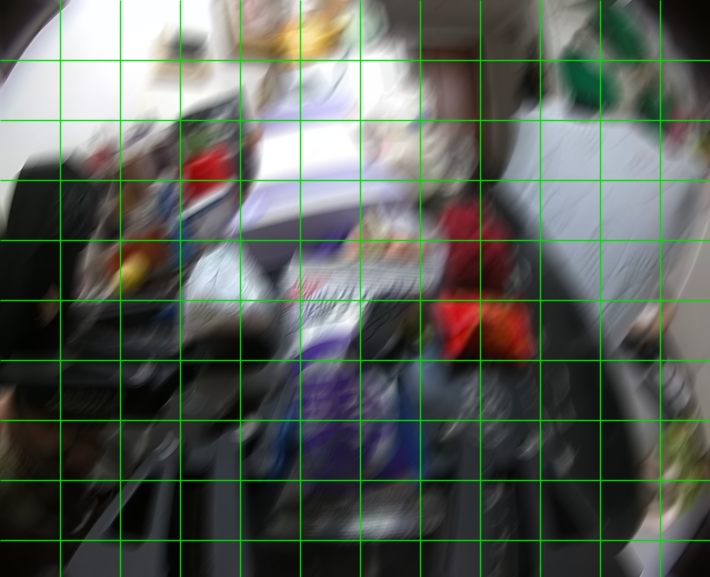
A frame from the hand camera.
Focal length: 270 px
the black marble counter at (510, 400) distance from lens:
14.7 centimeters
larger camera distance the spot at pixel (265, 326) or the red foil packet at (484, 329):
The red foil packet at (484, 329)
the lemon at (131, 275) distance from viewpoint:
32.1 centimeters
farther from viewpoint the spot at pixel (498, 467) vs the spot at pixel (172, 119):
The spot at pixel (172, 119)
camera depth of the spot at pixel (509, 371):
16.3 centimeters
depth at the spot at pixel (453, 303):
18.8 centimeters
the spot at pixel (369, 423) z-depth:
7.8 centimeters
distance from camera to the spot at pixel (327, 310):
9.5 centimeters
